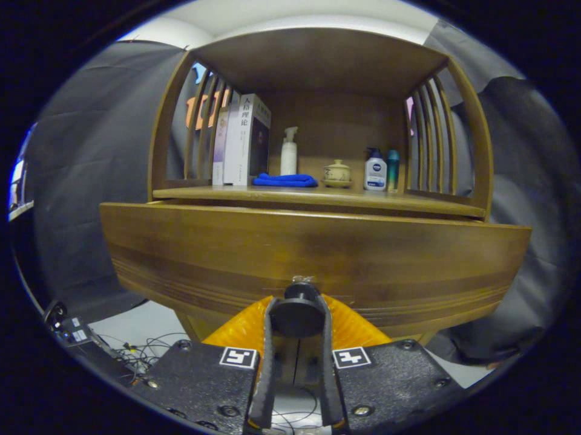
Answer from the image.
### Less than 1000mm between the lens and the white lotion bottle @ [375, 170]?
yes

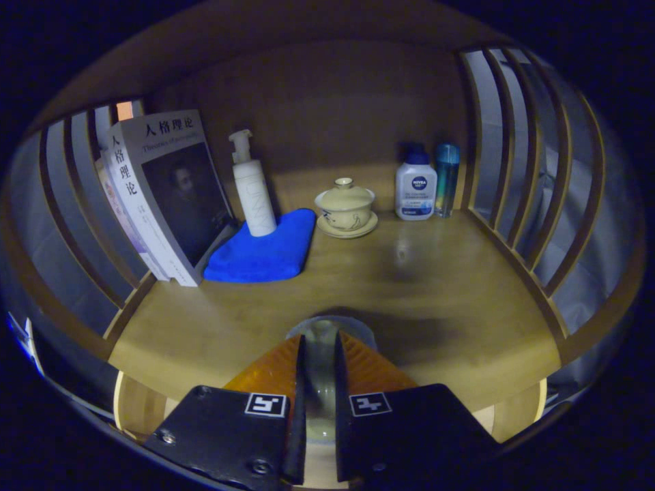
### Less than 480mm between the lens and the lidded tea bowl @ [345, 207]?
yes

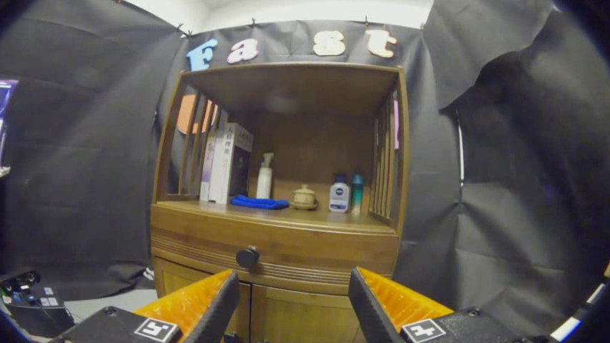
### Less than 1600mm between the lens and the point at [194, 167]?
yes

